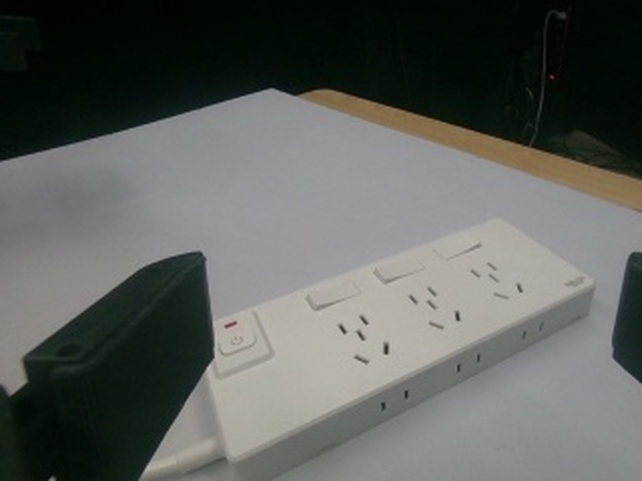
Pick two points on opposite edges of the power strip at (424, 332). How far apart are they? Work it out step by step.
True span ≈ 21.2 cm
Endpoints: (214, 409), (584, 275)
Apparent span = sqrt((584 - 214)^2 + (409 - 275)^2) = 394 px
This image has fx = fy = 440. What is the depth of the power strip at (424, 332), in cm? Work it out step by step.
Distance = focal length * true span / apparent span = 440 * 21.2 / 394 = 23.7 cm
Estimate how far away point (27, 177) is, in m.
0.465
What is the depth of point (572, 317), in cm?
25.5
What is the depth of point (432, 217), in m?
0.364
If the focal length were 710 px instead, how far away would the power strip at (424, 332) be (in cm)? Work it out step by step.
Distance = focal length * true span / apparent span = 710 * 21.2 / 394 = 38.2 cm
